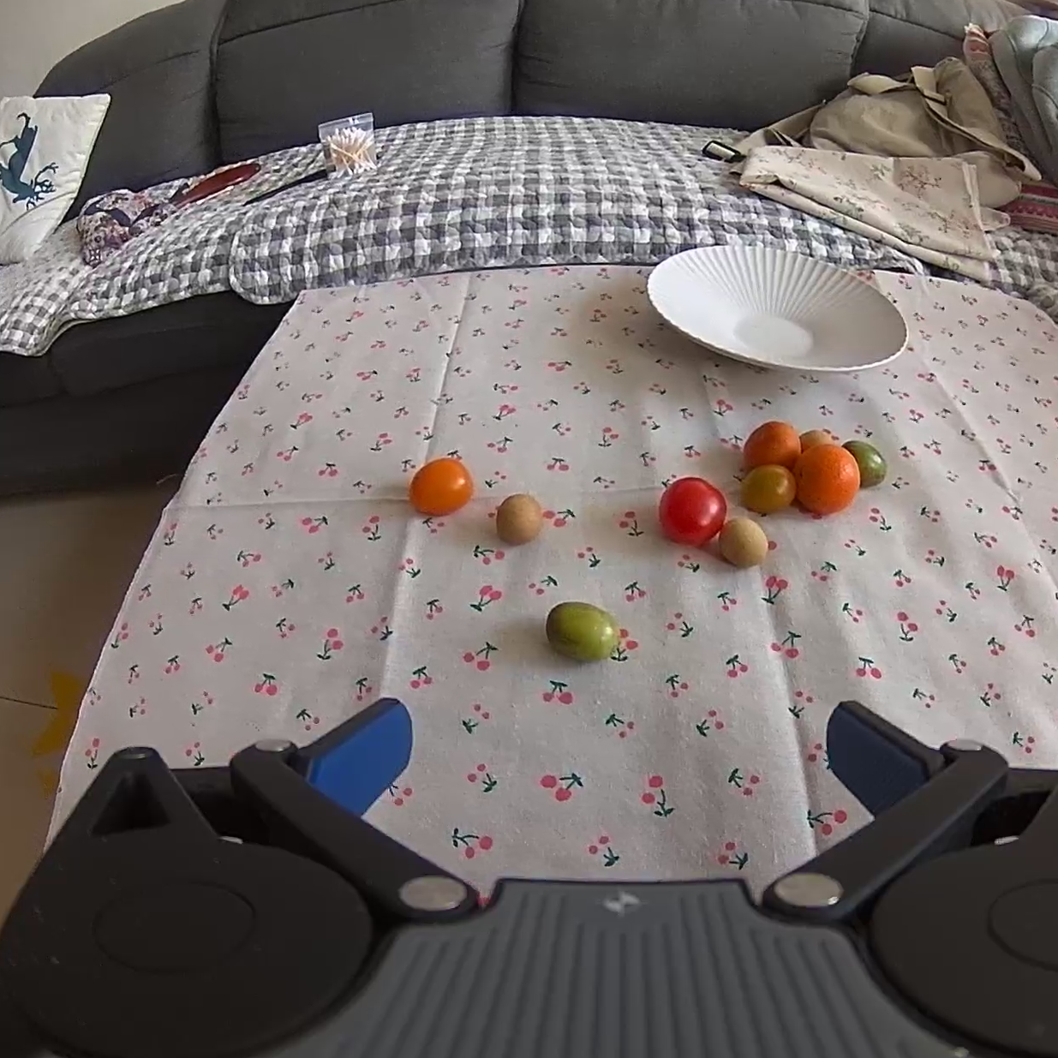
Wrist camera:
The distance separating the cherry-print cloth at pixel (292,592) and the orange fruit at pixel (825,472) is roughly 0.311 m.
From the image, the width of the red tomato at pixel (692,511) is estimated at 0.036 m.
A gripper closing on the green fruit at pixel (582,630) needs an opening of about 0.035 m.
